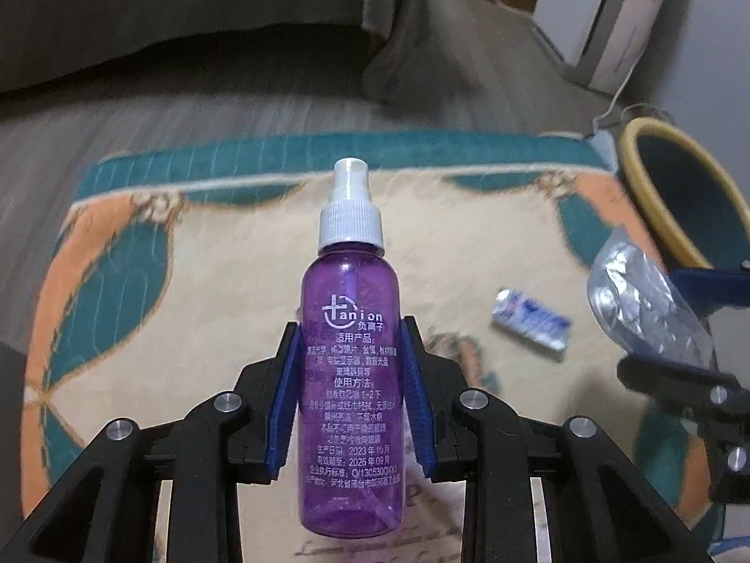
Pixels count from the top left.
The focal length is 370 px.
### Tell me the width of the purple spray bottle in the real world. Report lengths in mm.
26

